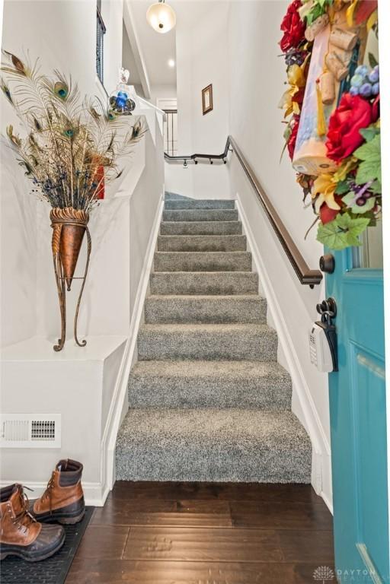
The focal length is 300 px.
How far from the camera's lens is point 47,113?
139cm

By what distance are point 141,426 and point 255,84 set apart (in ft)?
9.33

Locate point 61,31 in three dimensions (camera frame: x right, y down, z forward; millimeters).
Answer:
(-975, -1902, 2174)

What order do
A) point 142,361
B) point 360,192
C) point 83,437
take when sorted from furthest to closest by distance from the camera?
point 142,361 → point 83,437 → point 360,192

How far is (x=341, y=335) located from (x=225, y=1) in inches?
225

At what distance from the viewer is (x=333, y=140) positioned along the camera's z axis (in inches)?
20.3

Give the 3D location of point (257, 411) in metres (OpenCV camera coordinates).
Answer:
(0.34, 0.66, 1.65)

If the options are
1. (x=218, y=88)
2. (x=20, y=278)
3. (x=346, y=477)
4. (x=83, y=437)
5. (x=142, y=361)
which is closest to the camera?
(x=346, y=477)

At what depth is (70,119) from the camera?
149cm

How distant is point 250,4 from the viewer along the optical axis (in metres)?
2.85

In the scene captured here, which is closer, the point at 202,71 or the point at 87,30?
the point at 87,30

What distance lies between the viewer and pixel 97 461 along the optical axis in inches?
51.0

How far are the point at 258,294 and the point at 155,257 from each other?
100 centimetres

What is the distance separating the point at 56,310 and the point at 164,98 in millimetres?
6708

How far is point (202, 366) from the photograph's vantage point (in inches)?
69.9

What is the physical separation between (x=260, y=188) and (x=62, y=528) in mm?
2234

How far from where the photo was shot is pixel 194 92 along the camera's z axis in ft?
16.6

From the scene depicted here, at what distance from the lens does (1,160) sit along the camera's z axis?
1463 mm

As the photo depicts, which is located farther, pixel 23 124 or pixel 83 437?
pixel 23 124

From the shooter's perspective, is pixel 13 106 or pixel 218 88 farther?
pixel 218 88

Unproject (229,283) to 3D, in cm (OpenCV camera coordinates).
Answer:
(29, -7, 248)

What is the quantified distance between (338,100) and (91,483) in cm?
157

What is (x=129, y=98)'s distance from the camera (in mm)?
2305
